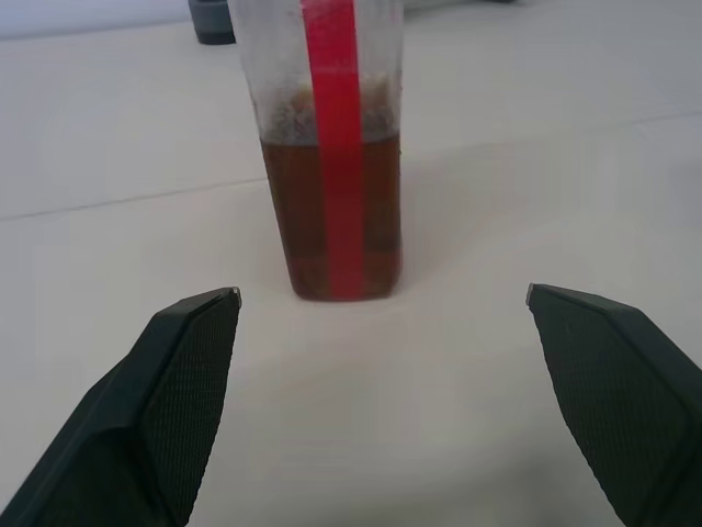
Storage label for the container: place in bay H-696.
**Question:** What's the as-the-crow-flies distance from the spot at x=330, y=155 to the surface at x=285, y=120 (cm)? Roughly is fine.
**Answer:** 2 cm.

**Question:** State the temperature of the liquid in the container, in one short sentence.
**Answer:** I can't tell the liquid's temperature from the photo.

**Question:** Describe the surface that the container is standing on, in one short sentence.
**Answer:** It is standing on a smooth, whitish surface with a thin seam line across it.

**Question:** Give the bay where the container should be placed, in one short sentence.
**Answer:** The container should be placed in bay H-696.

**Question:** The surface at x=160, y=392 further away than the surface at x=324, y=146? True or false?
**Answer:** False.

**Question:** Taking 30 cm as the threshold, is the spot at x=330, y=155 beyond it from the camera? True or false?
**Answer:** False.

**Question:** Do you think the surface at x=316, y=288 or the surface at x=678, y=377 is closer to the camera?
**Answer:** The surface at x=678, y=377.

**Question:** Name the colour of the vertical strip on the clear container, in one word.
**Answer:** Red

